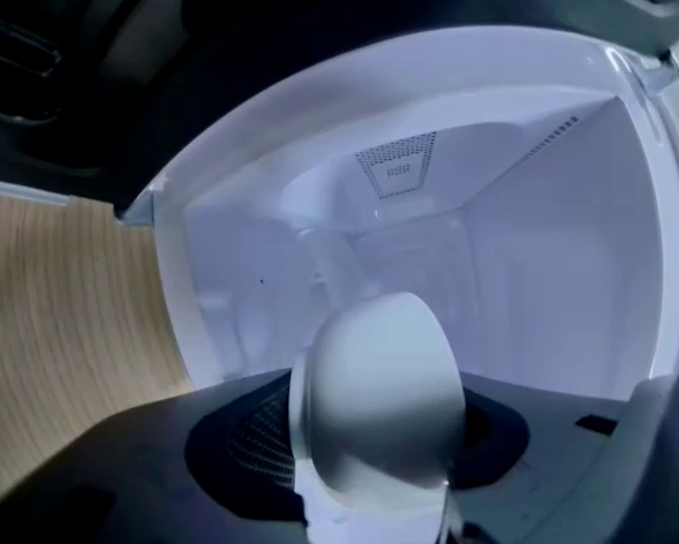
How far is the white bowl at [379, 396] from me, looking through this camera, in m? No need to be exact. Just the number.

0.07

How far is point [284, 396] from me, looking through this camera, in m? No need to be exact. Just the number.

0.08

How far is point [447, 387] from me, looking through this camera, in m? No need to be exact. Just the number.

0.06

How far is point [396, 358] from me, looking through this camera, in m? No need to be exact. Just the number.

0.07

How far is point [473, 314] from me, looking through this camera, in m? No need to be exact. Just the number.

0.27

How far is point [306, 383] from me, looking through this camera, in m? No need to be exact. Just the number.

0.08

